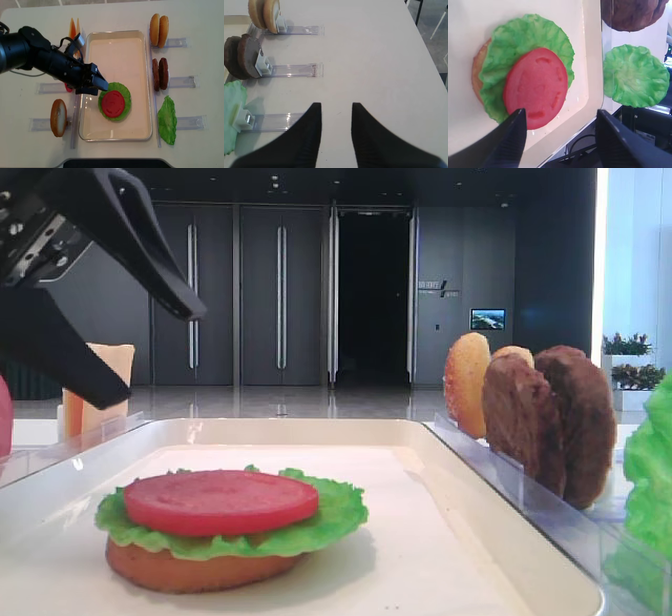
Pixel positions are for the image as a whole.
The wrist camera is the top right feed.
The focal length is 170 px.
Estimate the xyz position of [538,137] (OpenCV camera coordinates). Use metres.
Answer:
(-0.029, 0.083, 0.231)

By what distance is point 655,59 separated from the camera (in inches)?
10.42

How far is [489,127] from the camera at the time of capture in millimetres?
177

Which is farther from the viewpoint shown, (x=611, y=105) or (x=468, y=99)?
(x=611, y=105)

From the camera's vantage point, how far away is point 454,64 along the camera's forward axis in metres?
0.144

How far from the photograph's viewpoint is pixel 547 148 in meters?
0.226

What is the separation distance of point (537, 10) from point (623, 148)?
6.50 inches

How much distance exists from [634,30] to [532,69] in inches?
6.28

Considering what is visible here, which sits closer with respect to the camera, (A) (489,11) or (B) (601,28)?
(A) (489,11)

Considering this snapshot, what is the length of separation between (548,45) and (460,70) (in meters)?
0.088

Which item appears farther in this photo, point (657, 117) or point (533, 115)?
point (657, 117)

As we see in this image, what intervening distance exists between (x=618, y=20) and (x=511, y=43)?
168mm

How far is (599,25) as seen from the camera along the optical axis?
0.802 feet

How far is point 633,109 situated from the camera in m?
0.455

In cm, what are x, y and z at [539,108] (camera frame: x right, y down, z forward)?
(-2.2, 3.2, 17.5)

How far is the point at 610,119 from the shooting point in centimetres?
9.9

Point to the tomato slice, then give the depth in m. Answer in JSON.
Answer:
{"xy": [536, 88], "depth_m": 0.169}

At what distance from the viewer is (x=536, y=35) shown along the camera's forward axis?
0.569ft
